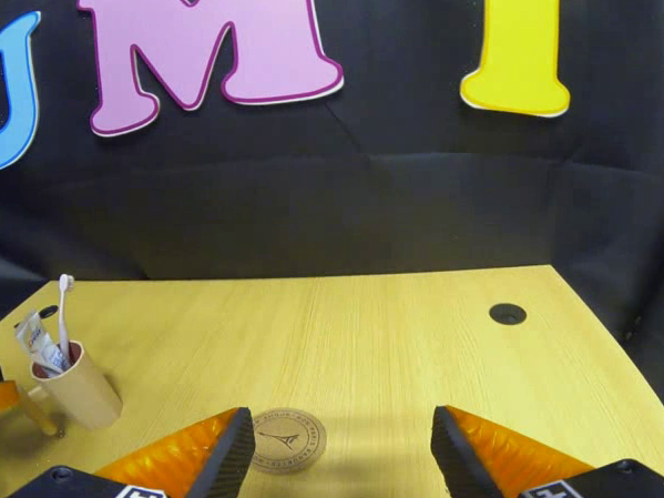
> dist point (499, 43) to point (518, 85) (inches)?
My estimate is 2.7 in.
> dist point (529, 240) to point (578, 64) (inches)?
My estimate is 12.8 in.
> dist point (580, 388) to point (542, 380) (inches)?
My estimate is 1.9 in.
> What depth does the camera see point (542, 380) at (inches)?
The camera is 12.5 in from point (542, 380).
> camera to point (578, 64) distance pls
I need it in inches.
That's 13.5 in.
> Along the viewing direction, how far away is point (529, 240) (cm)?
Its depth is about 51.2 cm.
